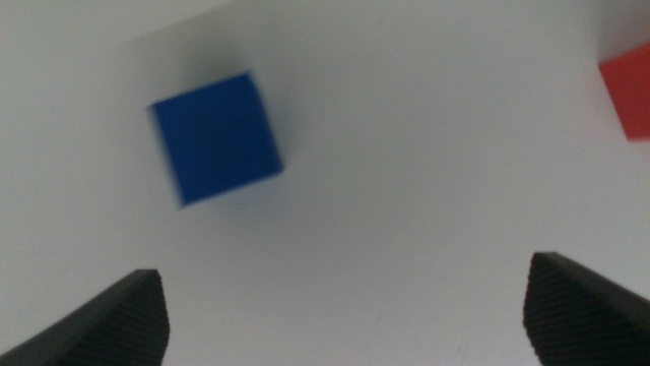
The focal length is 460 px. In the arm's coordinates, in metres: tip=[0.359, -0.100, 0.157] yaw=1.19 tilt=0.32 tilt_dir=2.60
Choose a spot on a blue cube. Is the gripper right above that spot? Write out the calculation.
Blue cube: at (213, 123)
Spot straight below the gripper: (321, 216)
Error right in the image ≈ -0.049 m
Error up in the image ≈ 0.053 m
Image right, in the arm's axes = (cos(yaw), sin(yaw)) = (cos(1.19), sin(1.19)) = (0.372, 0.928)
Image up, in the arm's axes = (-sin(yaw), cos(yaw)) = (-0.928, 0.372)
Move = error right * image right + error up * image up = -0.049 * (0.372, 0.928) + 0.053 * (-0.928, 0.372) = (-0.067, -0.026) m
New position = tip + move = (0.359, -0.100) + (-0.067, -0.026) = (0.292, -0.126) m
Distance to move = sqrt((-0.067)^2 + (-0.026)^2) = 0.072 m
Lined up (within 0.02 m)? 0.072 >= 0.02, so no
